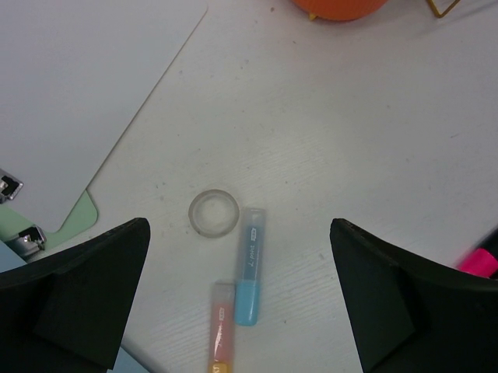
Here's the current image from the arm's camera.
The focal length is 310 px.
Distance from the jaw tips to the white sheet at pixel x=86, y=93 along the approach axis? 21.0 centimeters
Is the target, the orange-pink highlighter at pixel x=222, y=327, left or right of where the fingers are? left
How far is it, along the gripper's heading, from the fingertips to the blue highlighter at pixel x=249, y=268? 5.1 centimeters
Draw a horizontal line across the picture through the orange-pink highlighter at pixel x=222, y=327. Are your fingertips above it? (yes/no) yes
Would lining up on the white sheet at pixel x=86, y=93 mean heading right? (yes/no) no
